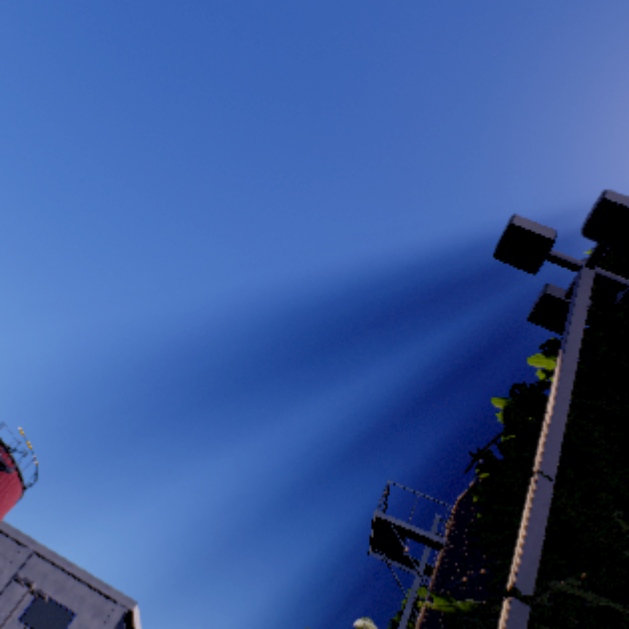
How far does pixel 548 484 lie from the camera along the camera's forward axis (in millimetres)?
6611

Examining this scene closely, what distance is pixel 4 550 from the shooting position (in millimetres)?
58222

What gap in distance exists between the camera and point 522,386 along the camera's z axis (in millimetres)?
9616

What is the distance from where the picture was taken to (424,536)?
1786cm

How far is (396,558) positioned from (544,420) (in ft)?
43.1

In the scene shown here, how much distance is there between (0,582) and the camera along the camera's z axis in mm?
56109

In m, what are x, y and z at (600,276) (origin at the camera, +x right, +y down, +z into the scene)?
(3.91, -0.57, 8.88)

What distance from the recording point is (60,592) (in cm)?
5690

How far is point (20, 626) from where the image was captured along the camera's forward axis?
54821 millimetres

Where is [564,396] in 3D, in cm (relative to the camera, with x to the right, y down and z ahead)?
(279, 88, 736)

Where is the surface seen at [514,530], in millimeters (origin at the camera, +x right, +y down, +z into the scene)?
(2291, 2441, 7666)

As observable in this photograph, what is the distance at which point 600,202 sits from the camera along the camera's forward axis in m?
8.09

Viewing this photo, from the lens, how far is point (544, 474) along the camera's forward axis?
6678 mm
